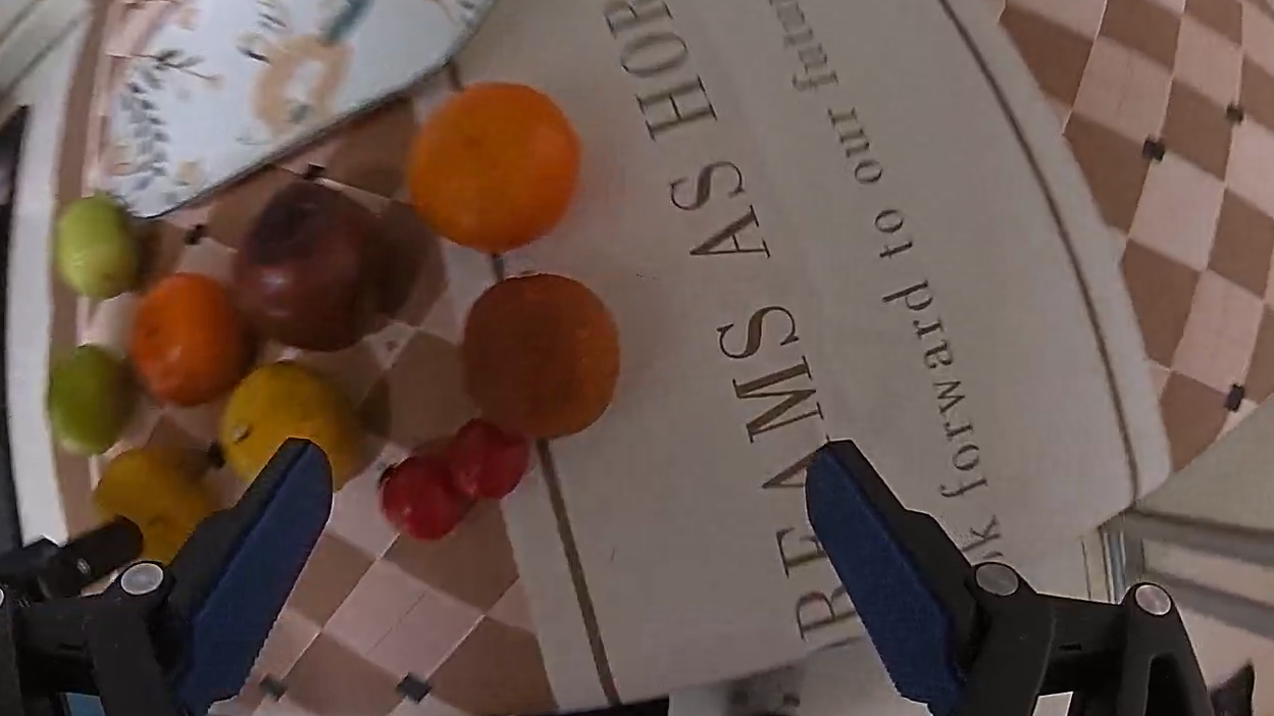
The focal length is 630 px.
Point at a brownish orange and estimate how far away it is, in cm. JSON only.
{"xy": [540, 354], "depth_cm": 19.7}
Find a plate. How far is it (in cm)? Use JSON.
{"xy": [317, 37], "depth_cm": 30.0}
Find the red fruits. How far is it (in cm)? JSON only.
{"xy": [463, 473], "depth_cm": 21.2}
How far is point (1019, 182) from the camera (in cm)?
20.3
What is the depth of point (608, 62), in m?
0.260
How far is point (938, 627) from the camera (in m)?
0.060
